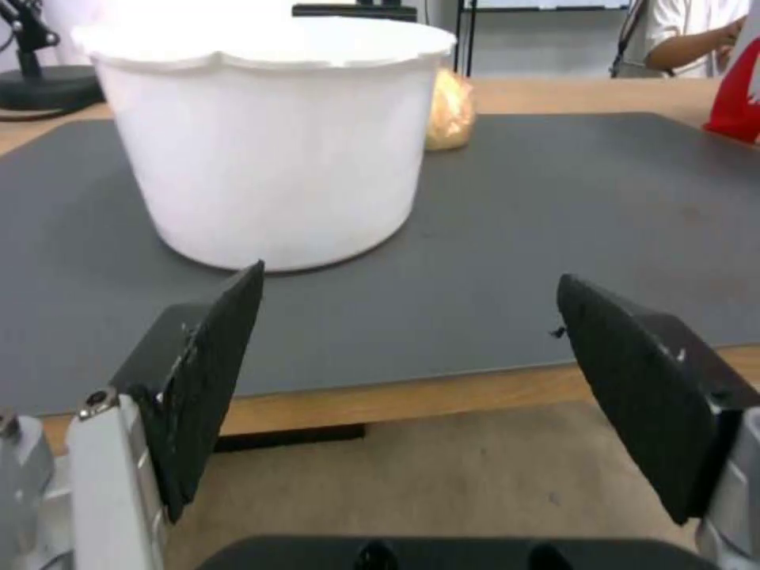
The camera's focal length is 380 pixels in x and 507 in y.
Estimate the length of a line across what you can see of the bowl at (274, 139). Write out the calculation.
Real size ≈ 17.8 cm
Edges: (113, 115), (422, 161)
Size in pixels = √((422 − 113)² + (161 − 115)²) = 312 px
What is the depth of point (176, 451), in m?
0.080
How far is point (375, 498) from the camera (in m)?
0.991
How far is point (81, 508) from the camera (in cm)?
6.0
